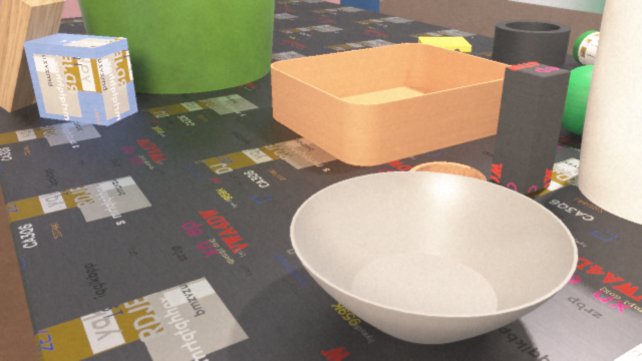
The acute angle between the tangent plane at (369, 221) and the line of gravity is 40 deg.
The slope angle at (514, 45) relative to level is 90 deg.
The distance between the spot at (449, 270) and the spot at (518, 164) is 0.141 m.
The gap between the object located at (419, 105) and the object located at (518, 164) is 0.072 m.
